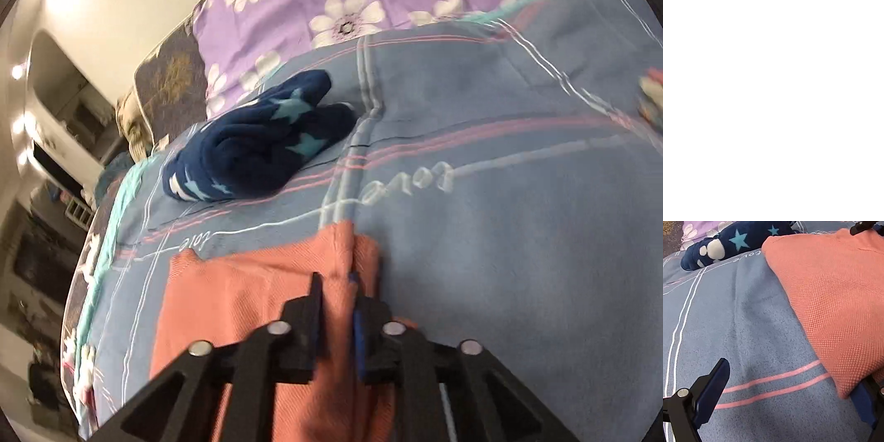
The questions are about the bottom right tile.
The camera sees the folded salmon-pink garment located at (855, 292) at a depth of 11.5 centimeters.
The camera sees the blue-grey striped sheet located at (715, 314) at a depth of 19.9 centimeters.
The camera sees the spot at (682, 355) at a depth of 16.5 centimeters.
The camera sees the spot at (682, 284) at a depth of 31.6 centimeters.
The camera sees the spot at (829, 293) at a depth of 12.2 centimeters.
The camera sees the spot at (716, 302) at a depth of 21.7 centimeters.
